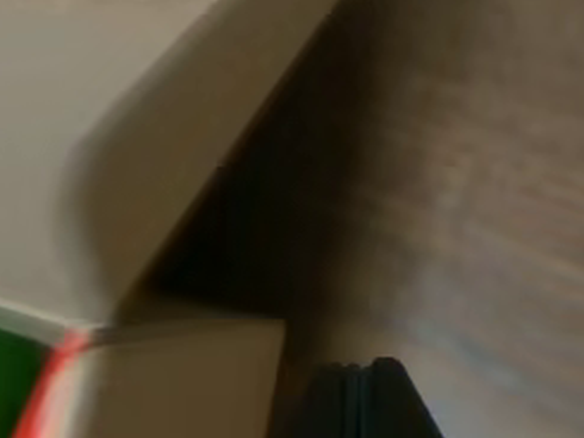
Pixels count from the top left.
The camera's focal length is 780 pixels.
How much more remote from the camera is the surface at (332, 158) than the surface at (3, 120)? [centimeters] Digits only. 4.1
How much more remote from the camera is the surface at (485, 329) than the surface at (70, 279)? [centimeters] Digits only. 7.2
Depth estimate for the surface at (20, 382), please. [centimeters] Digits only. 25.8
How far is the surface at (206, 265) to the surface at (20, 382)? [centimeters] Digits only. 6.8
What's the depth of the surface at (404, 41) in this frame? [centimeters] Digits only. 23.8
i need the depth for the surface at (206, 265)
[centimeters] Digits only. 25.6
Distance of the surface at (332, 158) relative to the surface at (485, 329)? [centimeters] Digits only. 7.0
